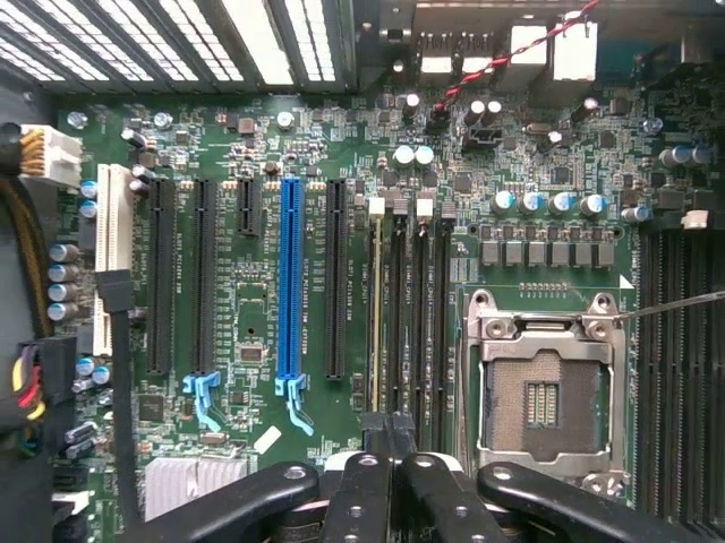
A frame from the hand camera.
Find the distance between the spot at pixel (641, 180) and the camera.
Looks like 20.5 centimeters.
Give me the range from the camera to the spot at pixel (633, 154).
20.7 centimeters.
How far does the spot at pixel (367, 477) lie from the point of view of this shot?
It's about 9.9 centimeters away.
